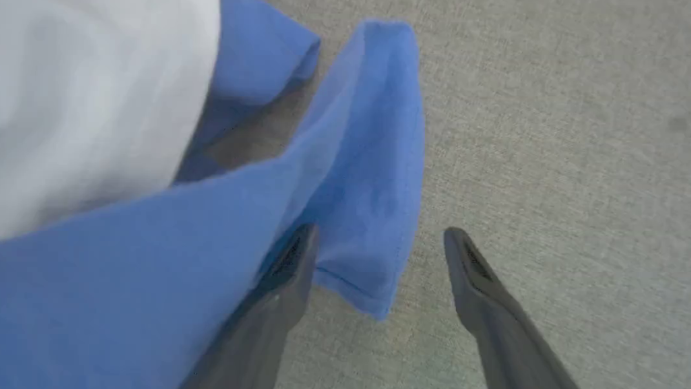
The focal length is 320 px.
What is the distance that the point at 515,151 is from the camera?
0.120 m

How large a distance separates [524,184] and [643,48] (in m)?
0.085

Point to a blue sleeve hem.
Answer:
(365, 299)

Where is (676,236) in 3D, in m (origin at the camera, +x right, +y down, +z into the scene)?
(0.132, 0.017, 0.113)

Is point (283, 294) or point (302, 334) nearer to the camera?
point (283, 294)

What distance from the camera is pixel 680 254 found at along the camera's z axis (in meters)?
0.112

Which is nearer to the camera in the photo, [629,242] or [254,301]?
[254,301]

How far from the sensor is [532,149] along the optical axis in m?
0.120

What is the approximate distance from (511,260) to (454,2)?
0.108 metres

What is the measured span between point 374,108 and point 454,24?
0.186 ft

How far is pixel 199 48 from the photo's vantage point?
8.9 centimetres

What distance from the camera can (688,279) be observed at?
0.111m

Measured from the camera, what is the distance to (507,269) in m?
0.115

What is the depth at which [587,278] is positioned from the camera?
0.369 ft

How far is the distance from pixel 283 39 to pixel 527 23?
101 millimetres

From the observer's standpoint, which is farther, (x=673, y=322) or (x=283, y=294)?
(x=673, y=322)

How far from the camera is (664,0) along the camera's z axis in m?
0.130

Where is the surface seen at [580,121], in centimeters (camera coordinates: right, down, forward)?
(9.5, -2.9, 12.1)
